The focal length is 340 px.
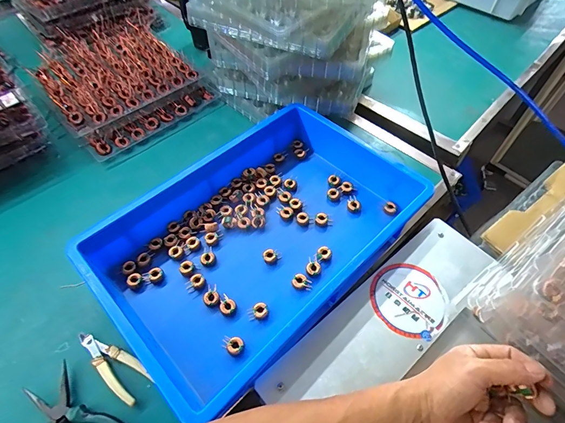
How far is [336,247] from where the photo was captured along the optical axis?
518 mm

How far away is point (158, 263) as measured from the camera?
49.7 cm

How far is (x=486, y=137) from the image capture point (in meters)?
1.357

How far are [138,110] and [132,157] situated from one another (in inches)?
3.72

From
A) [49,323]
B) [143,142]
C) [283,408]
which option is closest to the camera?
[283,408]

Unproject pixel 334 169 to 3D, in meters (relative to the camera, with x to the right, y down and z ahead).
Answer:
(0.094, -0.075, 0.611)

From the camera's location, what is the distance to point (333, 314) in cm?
42.9

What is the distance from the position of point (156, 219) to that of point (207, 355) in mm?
208

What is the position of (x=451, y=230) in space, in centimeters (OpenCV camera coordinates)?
(24.6, 2.8, 49.3)

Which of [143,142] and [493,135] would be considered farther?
[493,135]

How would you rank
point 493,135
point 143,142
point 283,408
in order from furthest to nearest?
point 493,135, point 143,142, point 283,408

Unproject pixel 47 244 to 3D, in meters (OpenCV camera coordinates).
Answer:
(-0.365, 0.051, 0.529)

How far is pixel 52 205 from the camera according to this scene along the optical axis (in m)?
0.573

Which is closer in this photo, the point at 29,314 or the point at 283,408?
the point at 283,408

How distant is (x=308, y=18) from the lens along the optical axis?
0.542 meters

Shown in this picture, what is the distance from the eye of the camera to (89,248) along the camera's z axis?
45.1cm

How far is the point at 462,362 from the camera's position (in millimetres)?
328

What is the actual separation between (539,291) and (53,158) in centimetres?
74.9

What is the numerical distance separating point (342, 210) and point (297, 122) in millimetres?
190

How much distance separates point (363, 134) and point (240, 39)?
0.289 meters

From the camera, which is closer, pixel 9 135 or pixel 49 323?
pixel 49 323

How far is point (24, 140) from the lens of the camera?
561mm

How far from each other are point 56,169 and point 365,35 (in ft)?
2.048
